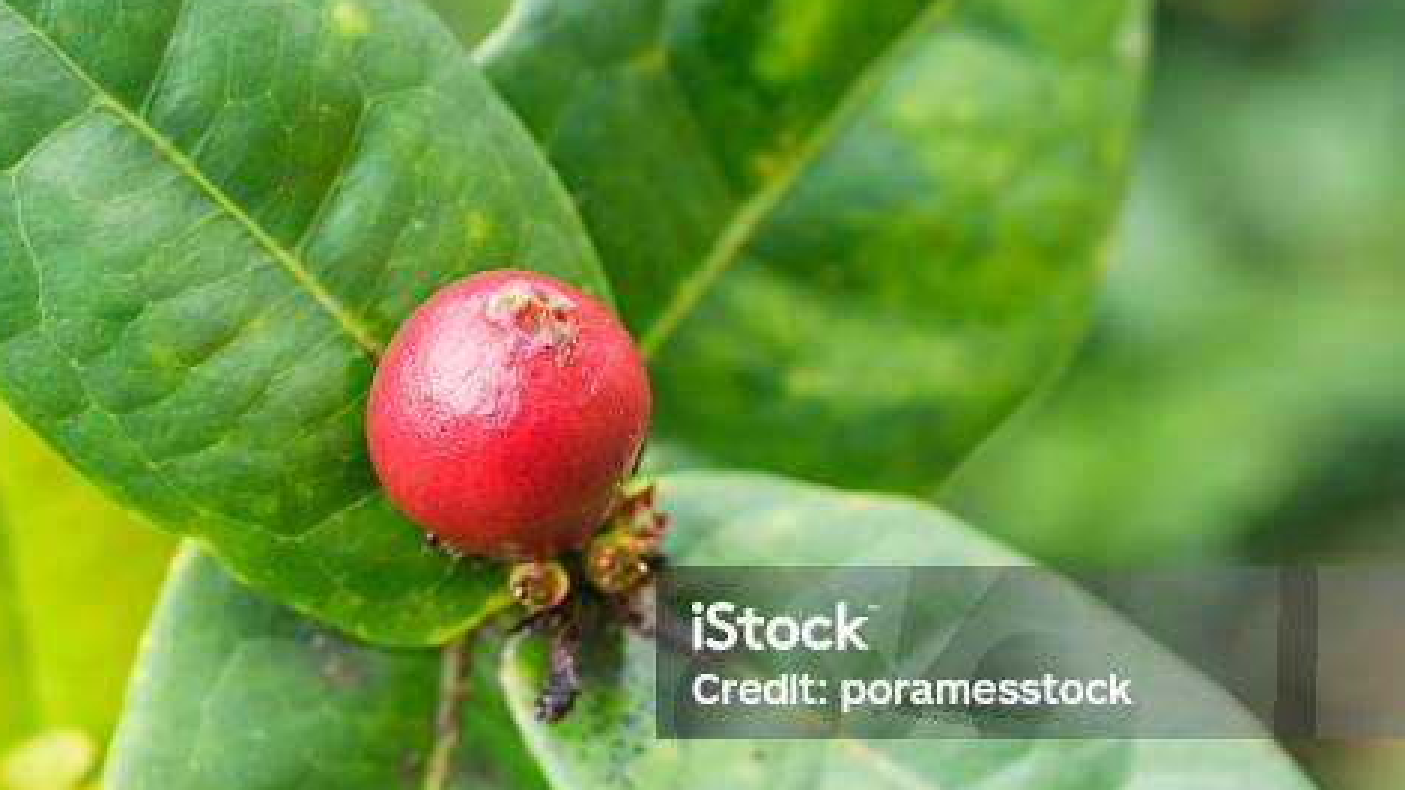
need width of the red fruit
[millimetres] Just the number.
10
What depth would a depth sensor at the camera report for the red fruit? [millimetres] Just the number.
116
